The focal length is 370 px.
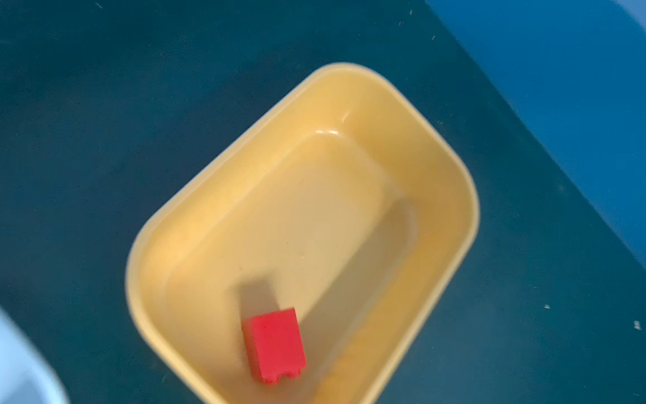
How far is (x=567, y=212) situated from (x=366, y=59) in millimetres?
266

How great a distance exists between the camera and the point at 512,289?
36.8cm

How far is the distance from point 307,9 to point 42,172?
26.8 centimetres

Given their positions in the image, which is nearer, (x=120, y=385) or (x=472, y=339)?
(x=120, y=385)

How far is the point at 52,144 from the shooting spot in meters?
0.247

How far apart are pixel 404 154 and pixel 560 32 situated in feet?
0.728

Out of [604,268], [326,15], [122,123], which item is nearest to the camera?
[122,123]

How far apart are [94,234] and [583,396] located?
1.460ft

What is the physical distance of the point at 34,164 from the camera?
238mm

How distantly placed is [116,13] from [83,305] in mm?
219

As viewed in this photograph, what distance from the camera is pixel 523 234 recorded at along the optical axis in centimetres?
39.6

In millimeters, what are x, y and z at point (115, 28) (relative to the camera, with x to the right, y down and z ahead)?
(-167, -129, 298)

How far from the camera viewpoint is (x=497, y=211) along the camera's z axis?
1.285 ft

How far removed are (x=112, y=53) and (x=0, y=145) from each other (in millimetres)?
103

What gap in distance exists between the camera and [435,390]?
30.3 cm

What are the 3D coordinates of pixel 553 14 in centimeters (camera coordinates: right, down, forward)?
(22.7, -17.2, 41.7)

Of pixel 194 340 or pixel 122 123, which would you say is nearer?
pixel 194 340

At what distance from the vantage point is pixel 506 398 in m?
0.327

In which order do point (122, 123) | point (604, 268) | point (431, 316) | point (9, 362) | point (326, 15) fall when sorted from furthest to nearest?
point (604, 268), point (326, 15), point (431, 316), point (122, 123), point (9, 362)

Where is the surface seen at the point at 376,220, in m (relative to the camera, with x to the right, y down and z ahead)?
(0.044, 0.017, 0.328)

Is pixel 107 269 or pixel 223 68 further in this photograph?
pixel 223 68

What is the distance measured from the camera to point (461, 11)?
46.0 centimetres

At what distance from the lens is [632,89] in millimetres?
407
